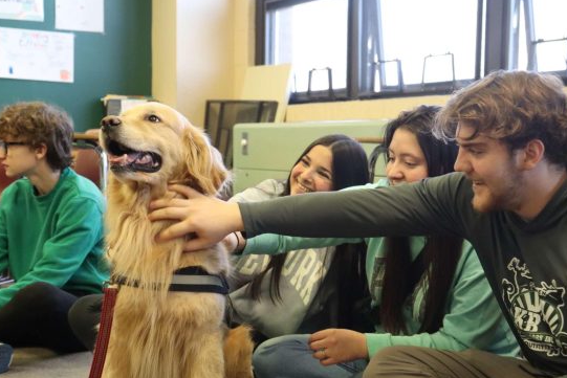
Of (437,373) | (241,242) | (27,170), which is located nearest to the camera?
(437,373)

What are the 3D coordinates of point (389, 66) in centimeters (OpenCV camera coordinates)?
(79, -92, 496)

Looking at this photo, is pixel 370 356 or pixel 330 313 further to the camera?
pixel 330 313

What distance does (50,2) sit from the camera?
5.57 meters

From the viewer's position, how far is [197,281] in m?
1.65

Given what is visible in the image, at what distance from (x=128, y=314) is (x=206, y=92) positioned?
14.6 feet

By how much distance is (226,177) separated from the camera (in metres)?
1.76

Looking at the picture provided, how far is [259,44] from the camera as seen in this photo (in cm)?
600

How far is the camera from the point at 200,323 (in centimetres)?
163

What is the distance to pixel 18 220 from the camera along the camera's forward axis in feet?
8.81

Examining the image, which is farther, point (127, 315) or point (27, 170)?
point (27, 170)

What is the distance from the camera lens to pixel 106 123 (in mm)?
1617

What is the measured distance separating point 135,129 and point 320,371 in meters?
0.85

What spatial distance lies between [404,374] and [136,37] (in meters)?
5.19

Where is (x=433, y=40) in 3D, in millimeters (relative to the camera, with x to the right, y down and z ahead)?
(1036, -1028, 4569)

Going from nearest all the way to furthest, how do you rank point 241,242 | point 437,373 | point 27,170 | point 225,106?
point 437,373
point 241,242
point 27,170
point 225,106

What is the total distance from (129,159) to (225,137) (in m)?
3.83

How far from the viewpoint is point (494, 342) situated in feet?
5.49

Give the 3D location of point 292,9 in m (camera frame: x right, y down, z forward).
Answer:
(0.08, -1.57, 5.81)

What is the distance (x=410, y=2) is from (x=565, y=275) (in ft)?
12.6

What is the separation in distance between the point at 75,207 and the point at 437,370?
1569 mm

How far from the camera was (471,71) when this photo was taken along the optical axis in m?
4.30

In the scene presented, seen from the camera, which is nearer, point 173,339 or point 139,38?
point 173,339
